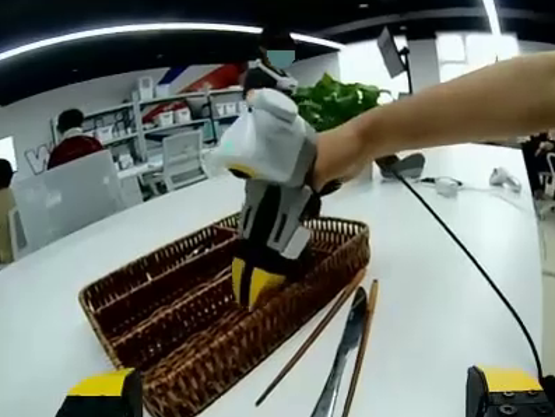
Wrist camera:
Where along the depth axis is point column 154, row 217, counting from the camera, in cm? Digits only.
82.5
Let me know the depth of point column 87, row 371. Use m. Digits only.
0.246
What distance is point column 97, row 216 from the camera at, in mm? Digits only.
994
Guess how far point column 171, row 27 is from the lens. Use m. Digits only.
3.152
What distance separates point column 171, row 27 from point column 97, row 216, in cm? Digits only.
330.2
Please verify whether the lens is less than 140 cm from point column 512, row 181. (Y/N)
Y.
